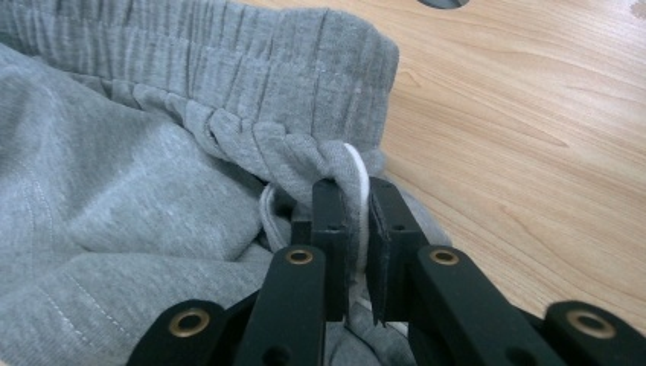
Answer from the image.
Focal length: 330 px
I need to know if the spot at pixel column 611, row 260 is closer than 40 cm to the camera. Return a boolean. True
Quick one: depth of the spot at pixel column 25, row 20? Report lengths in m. 0.170 m.
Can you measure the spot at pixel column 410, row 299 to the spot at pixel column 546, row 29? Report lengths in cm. 25.1 cm.
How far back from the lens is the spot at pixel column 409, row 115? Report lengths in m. 0.198 m.
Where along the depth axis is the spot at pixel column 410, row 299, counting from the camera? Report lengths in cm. 7.6 cm.
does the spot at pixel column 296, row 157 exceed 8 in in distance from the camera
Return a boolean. False
